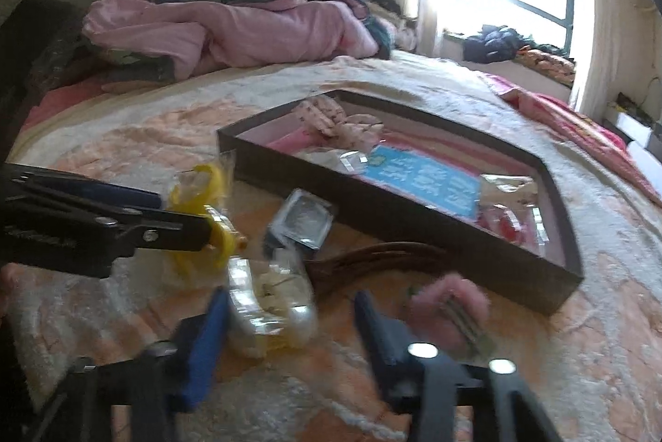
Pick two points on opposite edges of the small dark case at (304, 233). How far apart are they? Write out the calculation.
Real span ≈ 3.1 cm
Opposite edges: (273, 218), (323, 243)
Apparent span = sqrt((323 - 273)^2 + (243 - 218)^2) = 56 px
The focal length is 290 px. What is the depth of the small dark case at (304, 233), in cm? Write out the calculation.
Depth = focal length * real span / apparent span = 290 * 3.1 / 56 = 16.1 cm
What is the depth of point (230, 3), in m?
0.682
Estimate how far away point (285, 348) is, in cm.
12.2
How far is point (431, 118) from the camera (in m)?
0.317
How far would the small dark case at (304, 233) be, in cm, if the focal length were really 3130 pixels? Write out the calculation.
Depth = focal length * real span / apparent span = 3130 * 3.1 / 56 = 173.3 cm
